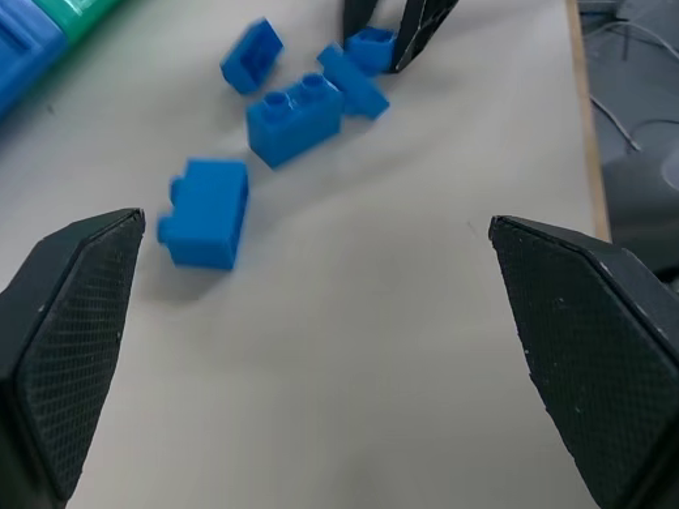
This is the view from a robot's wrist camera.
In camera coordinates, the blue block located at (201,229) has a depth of 156 mm.
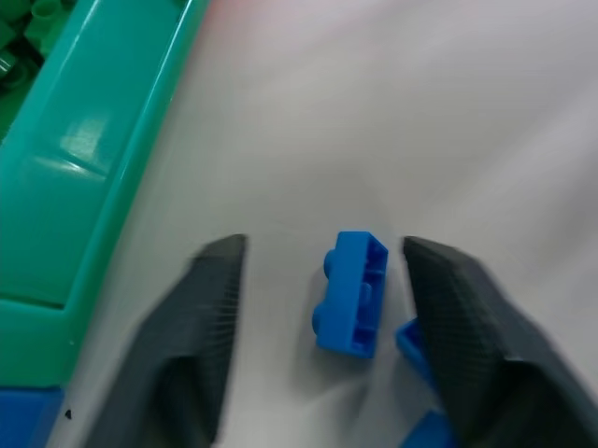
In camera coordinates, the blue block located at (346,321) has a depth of 89 mm.
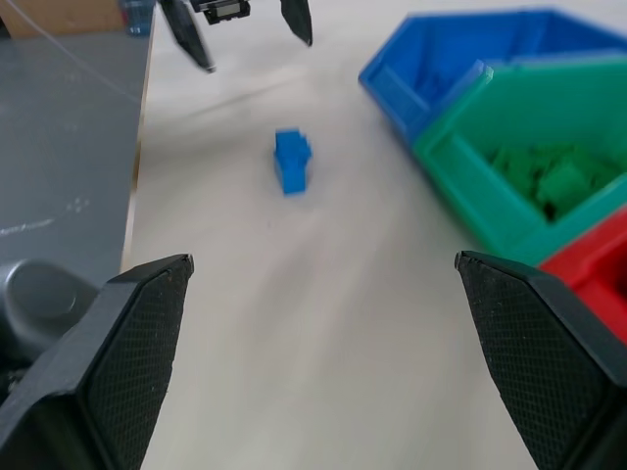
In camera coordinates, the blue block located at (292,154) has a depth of 273 mm.
